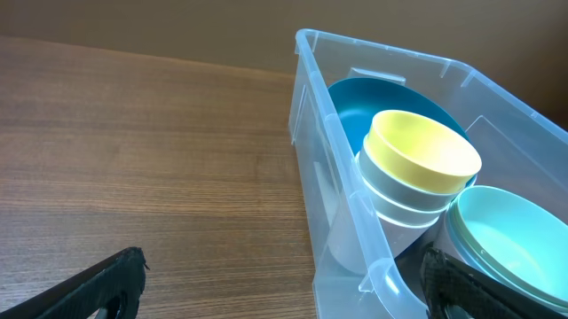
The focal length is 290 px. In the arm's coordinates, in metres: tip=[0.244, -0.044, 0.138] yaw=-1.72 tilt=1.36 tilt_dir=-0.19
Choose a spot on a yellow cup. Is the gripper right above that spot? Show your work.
Yellow cup: at (421, 151)
Going straight down, the gripper lands: below the image
Error right in the image ~ 0.114 m
Error up in the image ~ 0.126 m
Image right, in the arm's axes = (cos(yaw), sin(yaw)) = (cos(-1.72), sin(-1.72)) = (-0.149, -0.989)
Image up, in the arm's axes = (-sin(yaw), cos(yaw)) = (0.989, -0.149)
Move = error right * image right + error up * image up = 0.114 * (-0.149, -0.989) + 0.126 * (0.989, -0.149) = (0.108, -0.132) m
New position = tip + move = (0.244, -0.044) + (0.108, -0.132) = (0.352, -0.176) m
Distance to move = sqrt(0.108**2 + (-0.132)**2) = 0.171 m
Lined up (within 0.02 m)? 0.171 >= 0.02, so no
